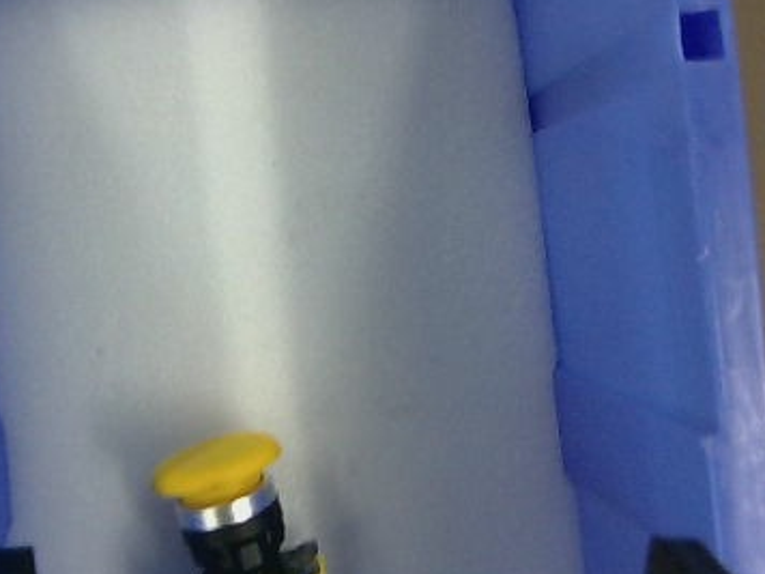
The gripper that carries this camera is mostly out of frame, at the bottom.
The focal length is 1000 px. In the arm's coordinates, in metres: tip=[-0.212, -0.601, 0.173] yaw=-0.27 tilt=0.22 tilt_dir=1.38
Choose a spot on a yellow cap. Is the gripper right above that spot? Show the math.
Yellow cap: pixel (211, 474)
Where the gripper would land: (312, 444)
Error right in the image: about -0.029 m
Error up in the image: about -0.004 m
Image right, in the arm's axes = (cos(yaw), sin(yaw)) = (cos(-0.27), sin(-0.27)) = (0.964, -0.267)
Image up, in the arm's axes = (-sin(yaw), cos(yaw)) = (0.267, 0.964)
Move = error right * image right + error up * image up = -0.029 * (0.964, -0.267) + (-0.004) * (0.267, 0.964) = (-0.029, 0.004) m
New position = tip + move = (-0.212, -0.601) + (-0.029, 0.004) = (-0.241, -0.597) m
Length of the move = sqrt((-0.029)^2 + 0.004^2) = 0.029 m
Lined up (within 0.02 m)? 0.029 >= 0.02, so no
